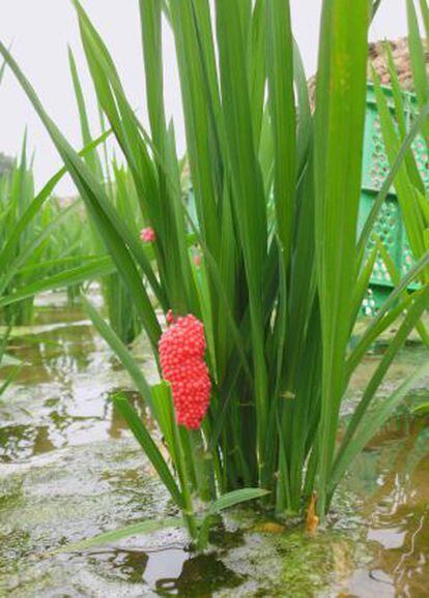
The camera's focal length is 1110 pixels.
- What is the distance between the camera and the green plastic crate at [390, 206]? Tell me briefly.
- Somewhere near 1.46 meters.
